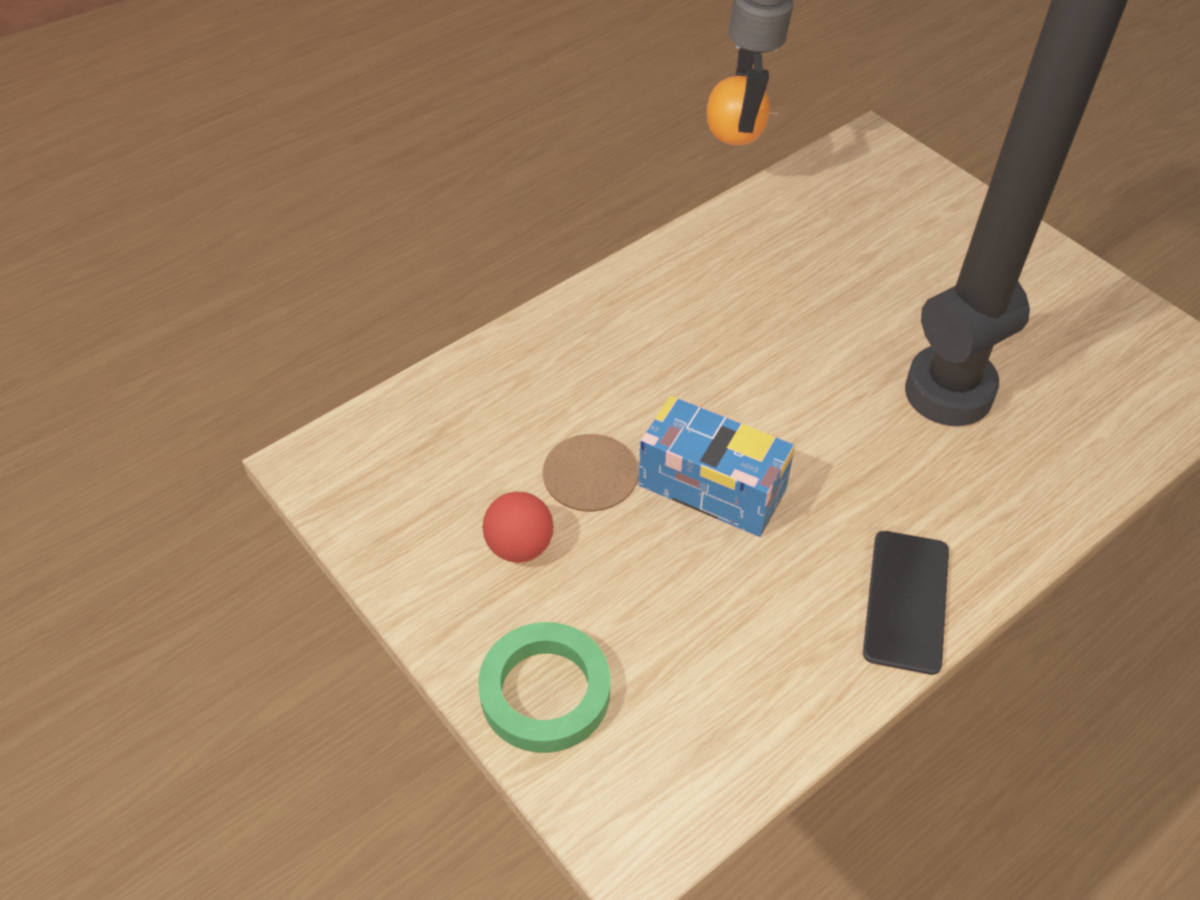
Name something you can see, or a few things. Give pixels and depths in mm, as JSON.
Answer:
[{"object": "phone", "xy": [907, 603], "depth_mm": 1119}]

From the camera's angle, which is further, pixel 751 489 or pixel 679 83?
pixel 679 83

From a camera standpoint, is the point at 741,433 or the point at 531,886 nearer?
the point at 741,433

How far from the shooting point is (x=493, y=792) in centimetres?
195.1

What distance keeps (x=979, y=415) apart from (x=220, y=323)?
5.967ft

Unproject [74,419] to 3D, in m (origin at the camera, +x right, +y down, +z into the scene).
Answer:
(-1.047, -0.061, 2.437)

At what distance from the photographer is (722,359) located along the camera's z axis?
1.319 meters

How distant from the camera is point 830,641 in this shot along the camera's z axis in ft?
3.622

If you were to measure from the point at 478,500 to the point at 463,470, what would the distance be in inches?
1.62

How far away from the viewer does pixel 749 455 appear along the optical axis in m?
1.145

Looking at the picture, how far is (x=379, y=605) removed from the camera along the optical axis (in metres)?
1.129

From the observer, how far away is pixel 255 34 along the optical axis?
3270 mm

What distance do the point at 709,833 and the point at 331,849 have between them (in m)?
1.077

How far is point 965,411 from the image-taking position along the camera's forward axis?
1236mm

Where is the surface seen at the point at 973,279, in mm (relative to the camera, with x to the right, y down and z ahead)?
(345, -158, 1131)

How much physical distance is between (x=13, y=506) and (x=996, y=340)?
1877 mm

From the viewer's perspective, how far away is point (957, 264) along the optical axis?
141.0 cm

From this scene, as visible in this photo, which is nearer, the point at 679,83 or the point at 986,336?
the point at 986,336
